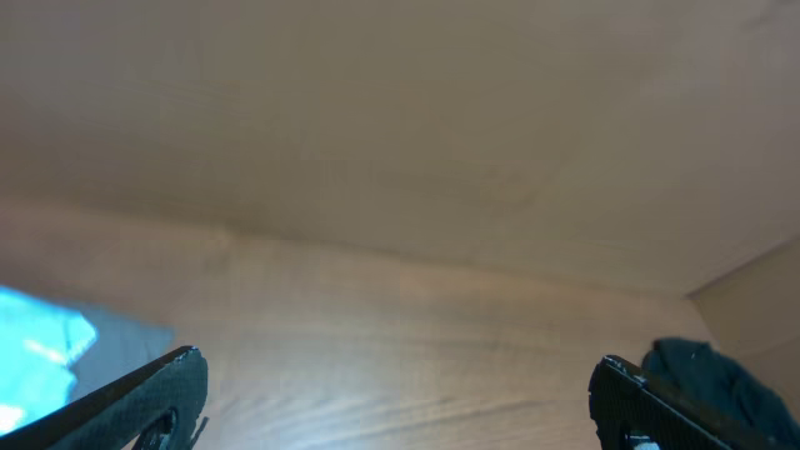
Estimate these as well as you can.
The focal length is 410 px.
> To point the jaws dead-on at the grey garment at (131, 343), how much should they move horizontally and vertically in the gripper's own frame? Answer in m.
left 0.287, down 0.228
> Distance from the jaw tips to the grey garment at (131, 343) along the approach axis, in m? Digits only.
0.258
